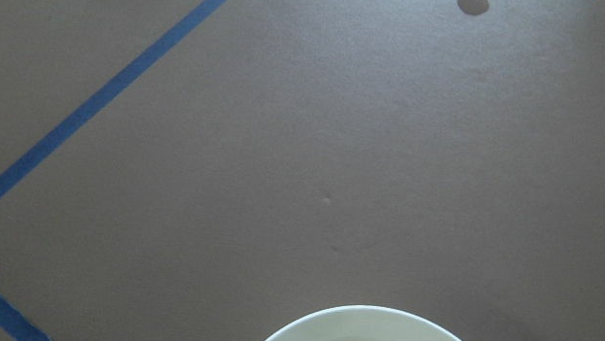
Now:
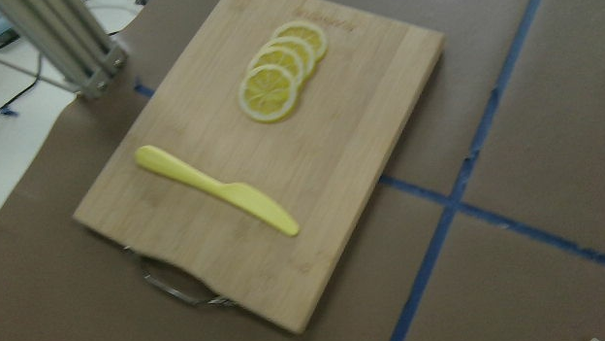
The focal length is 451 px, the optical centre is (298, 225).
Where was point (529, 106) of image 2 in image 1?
out of view
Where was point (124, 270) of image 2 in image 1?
out of view
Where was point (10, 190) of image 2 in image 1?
out of view
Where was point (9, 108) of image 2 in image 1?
out of view
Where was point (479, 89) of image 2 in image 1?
out of view
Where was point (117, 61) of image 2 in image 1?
out of view
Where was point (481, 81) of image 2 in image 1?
out of view
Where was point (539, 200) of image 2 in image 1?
out of view
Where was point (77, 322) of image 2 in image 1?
out of view
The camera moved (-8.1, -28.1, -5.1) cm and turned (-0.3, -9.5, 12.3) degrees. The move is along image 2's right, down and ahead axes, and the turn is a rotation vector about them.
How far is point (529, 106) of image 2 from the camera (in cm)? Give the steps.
Same point in image 1: out of view, so can't triangulate
Depth by eye ≈ 41.5 cm
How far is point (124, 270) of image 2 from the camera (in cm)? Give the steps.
Same point in image 1: out of view, so can't triangulate
Depth by eye ≈ 41.4 cm
